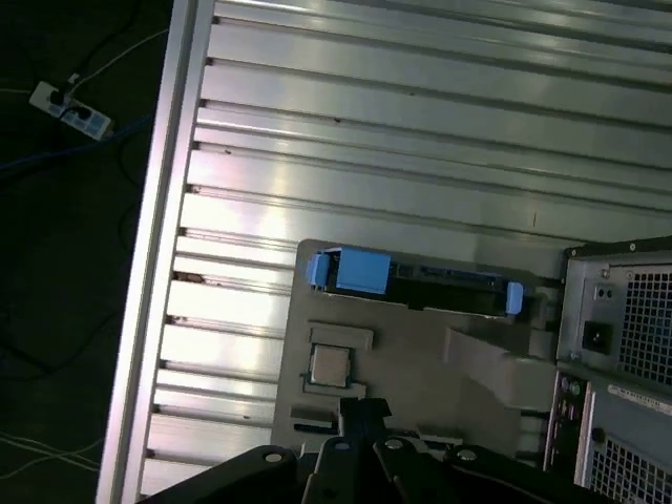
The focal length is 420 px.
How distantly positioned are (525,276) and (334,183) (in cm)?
19.4

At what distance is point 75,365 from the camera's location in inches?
46.66

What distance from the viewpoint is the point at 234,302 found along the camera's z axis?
37.5cm

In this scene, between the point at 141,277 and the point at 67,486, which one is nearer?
the point at 141,277

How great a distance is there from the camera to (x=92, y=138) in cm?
119.3

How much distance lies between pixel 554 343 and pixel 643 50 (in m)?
0.293

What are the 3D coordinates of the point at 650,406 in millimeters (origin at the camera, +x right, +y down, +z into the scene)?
(201, 95, 261)

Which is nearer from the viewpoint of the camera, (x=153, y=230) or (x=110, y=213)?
(x=153, y=230)

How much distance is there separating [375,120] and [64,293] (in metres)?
1.164

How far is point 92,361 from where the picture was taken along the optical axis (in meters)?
1.188

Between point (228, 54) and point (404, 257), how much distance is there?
0.249 meters

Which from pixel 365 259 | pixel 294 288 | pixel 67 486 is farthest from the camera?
pixel 67 486

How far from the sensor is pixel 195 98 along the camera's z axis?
0.380 meters

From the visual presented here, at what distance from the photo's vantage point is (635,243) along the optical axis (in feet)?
0.965

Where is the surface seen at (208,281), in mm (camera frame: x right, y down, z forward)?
(-114, 23, 378)

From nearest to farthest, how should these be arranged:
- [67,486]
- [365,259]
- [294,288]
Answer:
[365,259]
[294,288]
[67,486]

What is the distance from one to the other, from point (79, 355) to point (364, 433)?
131.1 centimetres

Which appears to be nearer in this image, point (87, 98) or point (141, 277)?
point (141, 277)

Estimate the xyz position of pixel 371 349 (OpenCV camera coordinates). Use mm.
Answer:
(33, 81, 366)

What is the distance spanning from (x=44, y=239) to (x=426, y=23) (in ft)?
4.030

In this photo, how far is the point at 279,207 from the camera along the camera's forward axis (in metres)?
0.380

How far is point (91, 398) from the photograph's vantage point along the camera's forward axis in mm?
1186

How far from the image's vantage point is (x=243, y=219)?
378 mm
